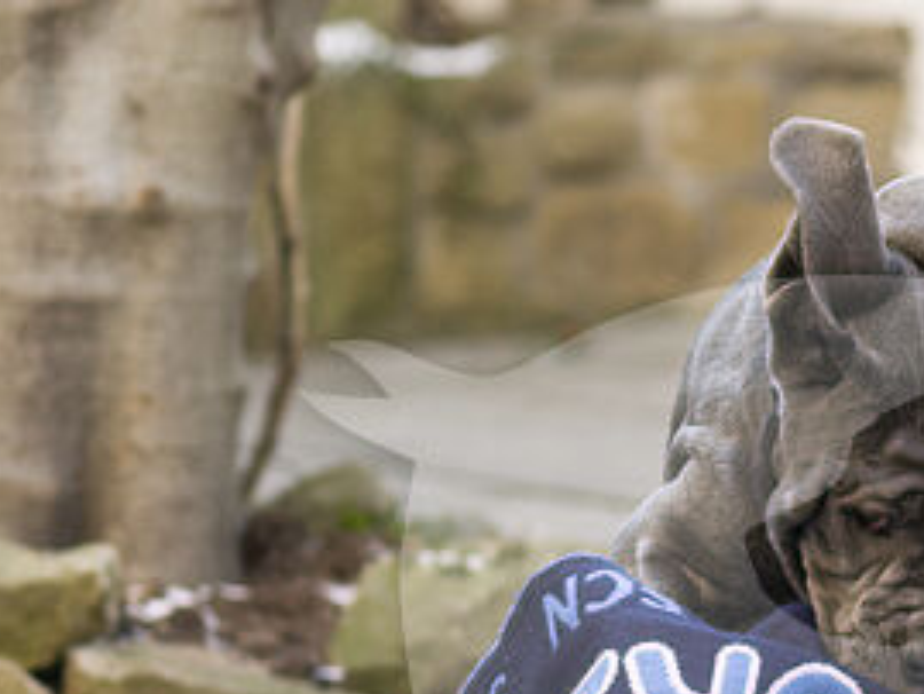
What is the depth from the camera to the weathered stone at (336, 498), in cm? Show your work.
Opposite edges: (256, 509), (399, 515)
Real size across the view ~ 35.8 cm
Apparent size = sqrt((399 - 256)**2 + (515 - 509)**2) = 143 px
Focal length ~ 3350 px
Distance from the camera = focal length * real size / apparent size = 3350 * 35.8 / 143 = 838.7 cm
